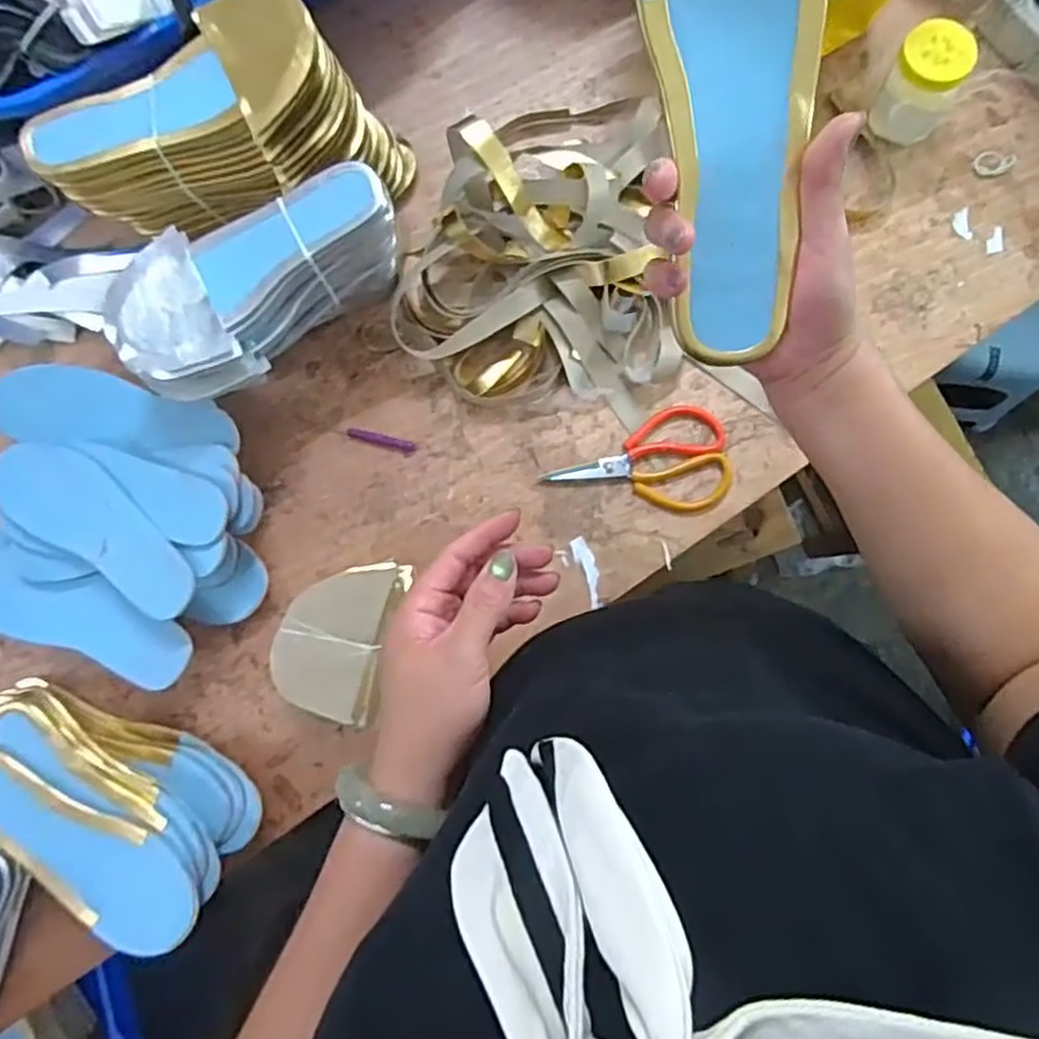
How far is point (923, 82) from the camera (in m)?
0.722
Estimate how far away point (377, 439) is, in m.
0.759
